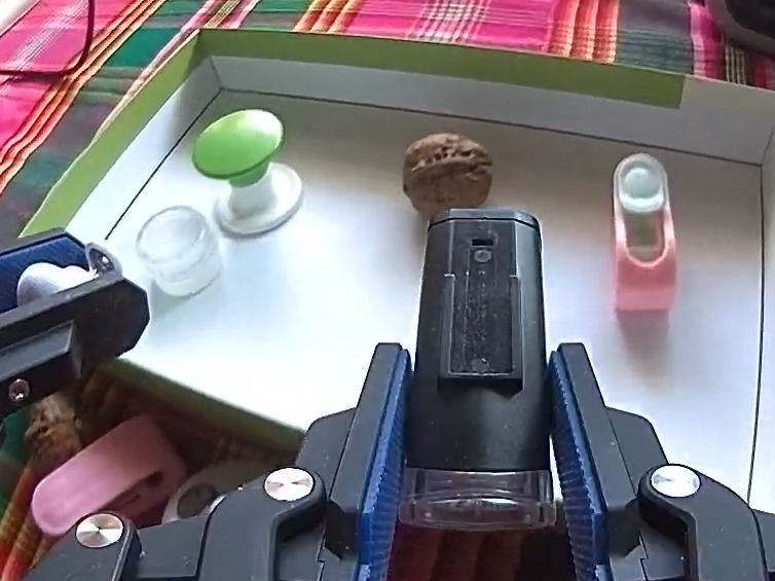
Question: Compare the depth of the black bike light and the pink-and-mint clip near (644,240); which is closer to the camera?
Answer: the black bike light

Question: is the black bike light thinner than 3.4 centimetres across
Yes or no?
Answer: yes

